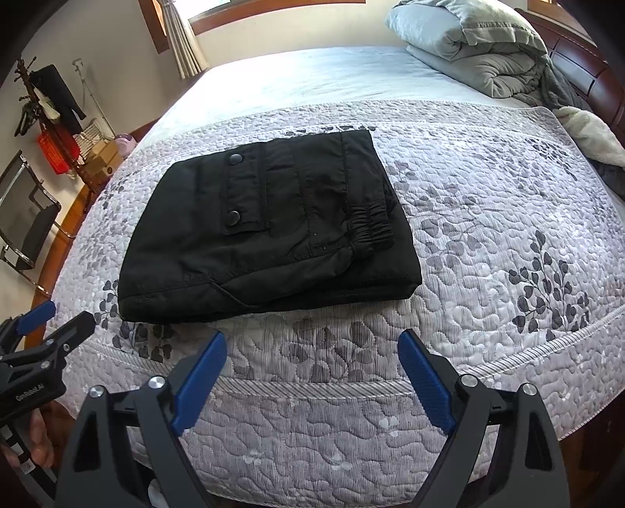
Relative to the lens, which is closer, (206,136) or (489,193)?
(489,193)

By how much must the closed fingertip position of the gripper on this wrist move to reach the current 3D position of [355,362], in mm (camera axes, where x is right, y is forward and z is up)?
(38, 72, -50)

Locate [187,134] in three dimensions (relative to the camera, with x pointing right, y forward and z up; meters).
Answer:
(-0.338, 0.515, 0.355)

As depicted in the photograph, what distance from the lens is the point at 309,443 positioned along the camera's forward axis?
0.169 meters

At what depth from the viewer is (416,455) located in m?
0.146

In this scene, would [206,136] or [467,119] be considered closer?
[467,119]

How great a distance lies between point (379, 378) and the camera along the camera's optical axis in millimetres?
191

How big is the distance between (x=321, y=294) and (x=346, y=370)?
75 mm

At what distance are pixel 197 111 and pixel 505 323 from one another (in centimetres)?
93.3

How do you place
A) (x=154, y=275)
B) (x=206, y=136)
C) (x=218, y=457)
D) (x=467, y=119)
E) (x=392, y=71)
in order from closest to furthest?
1. (x=218, y=457)
2. (x=154, y=275)
3. (x=467, y=119)
4. (x=206, y=136)
5. (x=392, y=71)

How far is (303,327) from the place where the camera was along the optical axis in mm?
222

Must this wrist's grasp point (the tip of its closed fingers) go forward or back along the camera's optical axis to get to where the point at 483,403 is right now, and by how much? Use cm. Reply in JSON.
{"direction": "back", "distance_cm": 7.1}

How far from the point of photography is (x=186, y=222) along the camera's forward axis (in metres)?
0.258

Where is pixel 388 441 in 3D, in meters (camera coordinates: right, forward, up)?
(0.066, 0.159, -0.151)

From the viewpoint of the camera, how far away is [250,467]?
15.9 centimetres

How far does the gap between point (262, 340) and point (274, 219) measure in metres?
0.124

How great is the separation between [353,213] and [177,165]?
0.916 feet

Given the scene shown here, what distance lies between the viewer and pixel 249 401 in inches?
7.68

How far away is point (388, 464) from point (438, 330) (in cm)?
13.4

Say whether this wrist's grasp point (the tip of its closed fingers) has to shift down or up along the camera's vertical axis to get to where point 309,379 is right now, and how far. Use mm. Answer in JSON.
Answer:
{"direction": "down", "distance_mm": 65}

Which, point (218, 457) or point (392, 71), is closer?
point (218, 457)

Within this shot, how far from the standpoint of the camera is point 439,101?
0.436 metres

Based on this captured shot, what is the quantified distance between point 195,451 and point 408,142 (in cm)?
52.1

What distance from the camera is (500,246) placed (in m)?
0.222

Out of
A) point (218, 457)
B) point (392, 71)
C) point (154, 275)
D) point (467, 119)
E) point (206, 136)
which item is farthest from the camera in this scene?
point (392, 71)

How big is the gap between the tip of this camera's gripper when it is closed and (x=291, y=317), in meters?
0.102

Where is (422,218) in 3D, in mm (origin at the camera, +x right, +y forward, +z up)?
(131, 261, 56)
